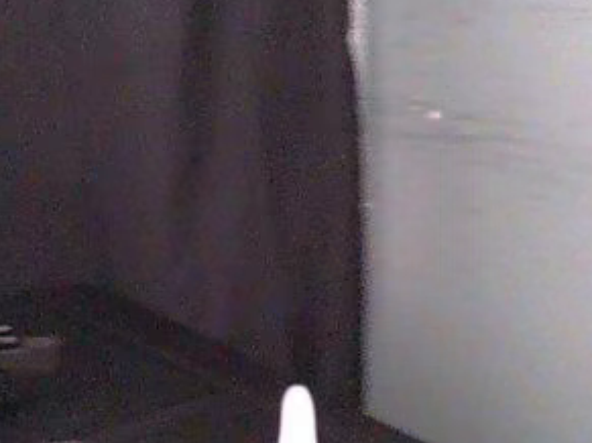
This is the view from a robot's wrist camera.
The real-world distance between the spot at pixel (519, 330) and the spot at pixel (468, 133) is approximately 213 mm.
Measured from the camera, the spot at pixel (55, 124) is 846 mm away.
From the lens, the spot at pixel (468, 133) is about 853 mm away.
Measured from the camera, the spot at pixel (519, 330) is 852 mm away.
